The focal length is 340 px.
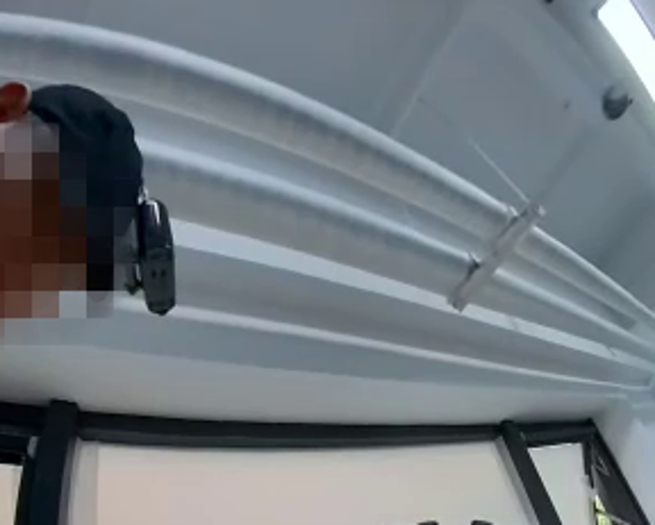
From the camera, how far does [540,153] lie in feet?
6.579

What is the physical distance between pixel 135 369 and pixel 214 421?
1.001 feet

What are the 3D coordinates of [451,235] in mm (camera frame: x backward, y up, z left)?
(-1046, 96, -376)

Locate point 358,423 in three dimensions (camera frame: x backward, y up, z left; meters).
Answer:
(-1.126, -0.556, -0.083)

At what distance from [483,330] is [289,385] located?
79.1 cm

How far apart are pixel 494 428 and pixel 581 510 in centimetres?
85.1

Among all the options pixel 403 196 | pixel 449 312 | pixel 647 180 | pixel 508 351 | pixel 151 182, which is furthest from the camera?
pixel 647 180

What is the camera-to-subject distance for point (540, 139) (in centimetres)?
194.6

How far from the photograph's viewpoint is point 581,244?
8.017 ft

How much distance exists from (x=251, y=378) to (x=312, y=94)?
1410 mm

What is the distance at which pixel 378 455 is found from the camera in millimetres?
1115

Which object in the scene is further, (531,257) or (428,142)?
(428,142)

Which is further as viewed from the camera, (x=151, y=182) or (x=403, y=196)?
(x=403, y=196)

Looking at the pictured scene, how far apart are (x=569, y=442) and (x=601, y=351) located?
2.000ft

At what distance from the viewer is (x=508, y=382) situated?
115.1 centimetres

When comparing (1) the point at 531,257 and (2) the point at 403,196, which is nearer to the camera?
(2) the point at 403,196

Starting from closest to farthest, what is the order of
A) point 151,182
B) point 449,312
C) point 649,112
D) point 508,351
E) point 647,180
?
point 151,182, point 449,312, point 508,351, point 649,112, point 647,180

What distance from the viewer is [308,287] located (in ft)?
3.431

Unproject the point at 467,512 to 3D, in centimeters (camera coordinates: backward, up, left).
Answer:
(-99.7, -94.1, -47.5)

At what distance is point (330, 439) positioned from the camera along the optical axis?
1061 mm

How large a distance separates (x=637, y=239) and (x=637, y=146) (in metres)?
0.993

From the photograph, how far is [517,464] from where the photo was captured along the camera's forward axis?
1165 millimetres

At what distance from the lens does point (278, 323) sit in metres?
1.013
